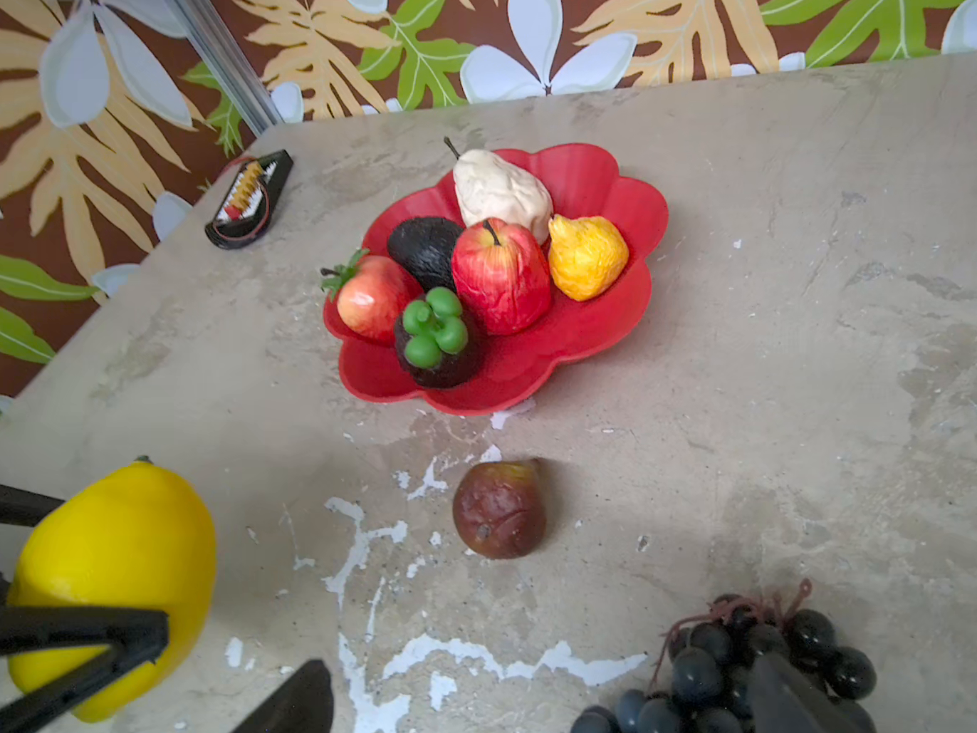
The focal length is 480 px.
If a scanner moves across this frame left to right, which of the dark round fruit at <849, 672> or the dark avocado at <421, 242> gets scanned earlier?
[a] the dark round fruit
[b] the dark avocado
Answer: b
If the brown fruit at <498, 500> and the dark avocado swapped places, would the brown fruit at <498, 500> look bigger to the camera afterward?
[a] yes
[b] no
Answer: b
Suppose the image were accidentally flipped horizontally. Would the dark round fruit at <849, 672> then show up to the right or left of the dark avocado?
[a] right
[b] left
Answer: b
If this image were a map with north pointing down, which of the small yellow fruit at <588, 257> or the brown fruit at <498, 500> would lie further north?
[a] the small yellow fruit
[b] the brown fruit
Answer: b
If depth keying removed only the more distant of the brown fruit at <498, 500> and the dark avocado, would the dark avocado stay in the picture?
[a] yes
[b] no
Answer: b
